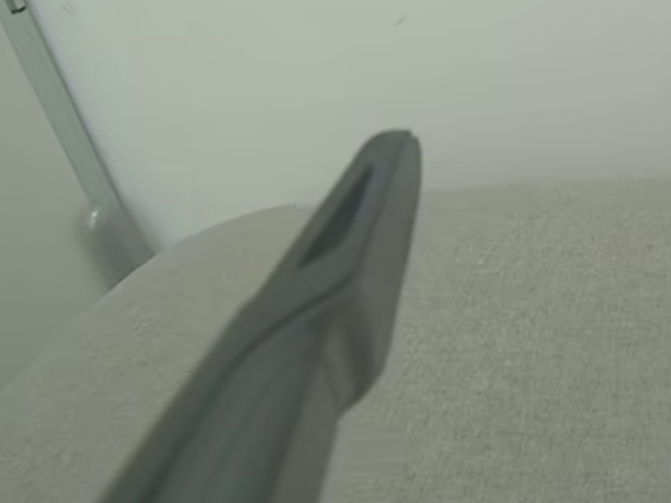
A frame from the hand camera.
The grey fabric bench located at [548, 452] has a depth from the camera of 28 centimeters.
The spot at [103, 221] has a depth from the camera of 86 centimeters.
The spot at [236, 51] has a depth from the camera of 71 centimeters.
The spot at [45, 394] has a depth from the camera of 44 centimeters.
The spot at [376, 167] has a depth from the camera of 10 centimeters.
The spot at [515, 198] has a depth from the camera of 44 centimeters.
